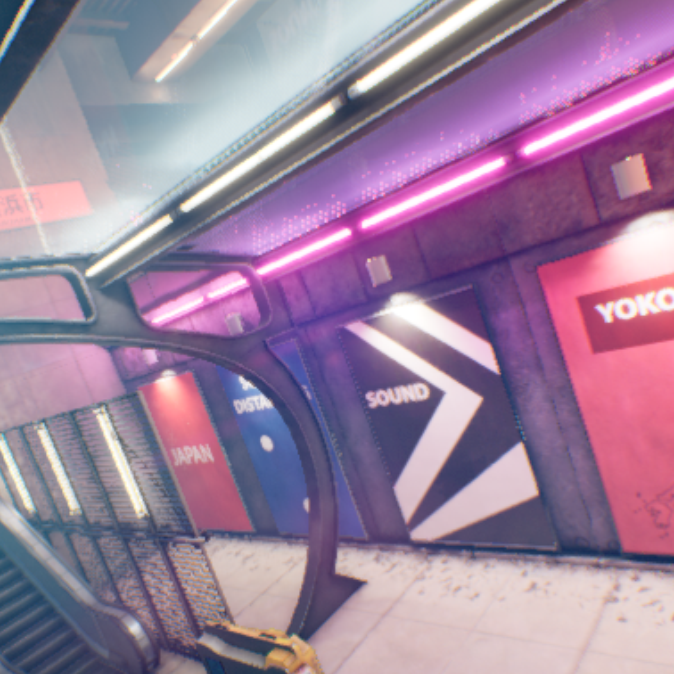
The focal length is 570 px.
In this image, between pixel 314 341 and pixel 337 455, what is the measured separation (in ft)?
7.76

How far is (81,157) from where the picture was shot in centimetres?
1624

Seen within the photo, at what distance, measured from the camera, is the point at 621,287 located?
7.84m

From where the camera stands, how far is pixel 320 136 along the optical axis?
512 centimetres

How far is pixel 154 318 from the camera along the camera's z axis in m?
13.5

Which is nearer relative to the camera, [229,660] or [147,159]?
[229,660]

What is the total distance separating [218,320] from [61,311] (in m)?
5.35

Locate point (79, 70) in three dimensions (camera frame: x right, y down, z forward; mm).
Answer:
(-7999, -8145, 17305)

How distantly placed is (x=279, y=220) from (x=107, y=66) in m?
11.6

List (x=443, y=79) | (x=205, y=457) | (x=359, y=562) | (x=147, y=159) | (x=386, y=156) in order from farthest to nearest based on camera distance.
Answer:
(x=147, y=159), (x=205, y=457), (x=359, y=562), (x=386, y=156), (x=443, y=79)

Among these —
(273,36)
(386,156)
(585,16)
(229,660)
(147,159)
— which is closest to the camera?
(229,660)

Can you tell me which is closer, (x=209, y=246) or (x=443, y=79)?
(x=443, y=79)

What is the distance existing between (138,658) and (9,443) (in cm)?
571

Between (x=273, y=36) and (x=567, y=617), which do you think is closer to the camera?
(x=567, y=617)

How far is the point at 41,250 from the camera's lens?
14.7 meters

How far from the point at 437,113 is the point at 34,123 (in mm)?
12185

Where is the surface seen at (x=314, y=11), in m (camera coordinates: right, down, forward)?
(-1.92, -21.76, 40.99)

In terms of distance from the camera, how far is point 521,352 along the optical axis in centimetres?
891

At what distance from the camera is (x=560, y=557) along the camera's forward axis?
928 centimetres

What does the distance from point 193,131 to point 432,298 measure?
1652 centimetres

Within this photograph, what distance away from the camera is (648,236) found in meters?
7.55

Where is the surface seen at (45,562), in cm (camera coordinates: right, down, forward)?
(-602, 467, 1064)

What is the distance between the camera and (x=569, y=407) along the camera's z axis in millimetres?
8737
